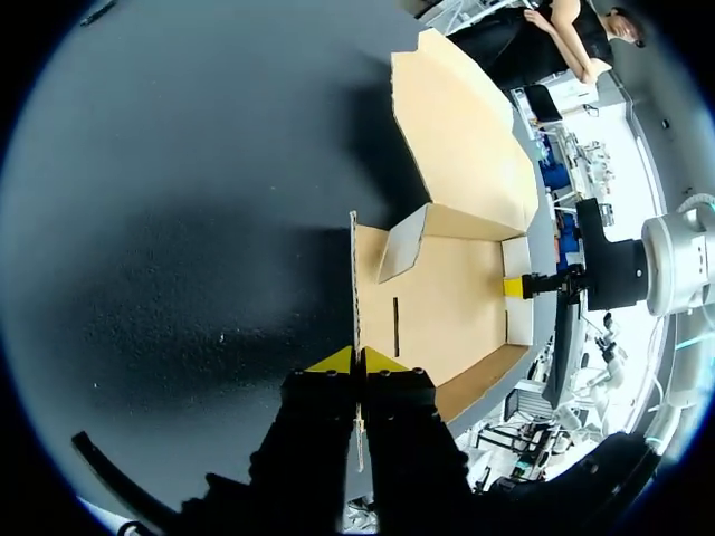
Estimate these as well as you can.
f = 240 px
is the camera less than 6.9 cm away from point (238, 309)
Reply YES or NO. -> NO.
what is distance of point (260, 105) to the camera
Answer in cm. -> Around 11.7 cm.
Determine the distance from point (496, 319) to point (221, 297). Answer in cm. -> Around 27.6 cm.
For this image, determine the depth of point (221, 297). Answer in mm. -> Around 104 mm.
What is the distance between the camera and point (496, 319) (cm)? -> Around 24.2 cm.
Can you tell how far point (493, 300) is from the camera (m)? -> Around 0.238 m.
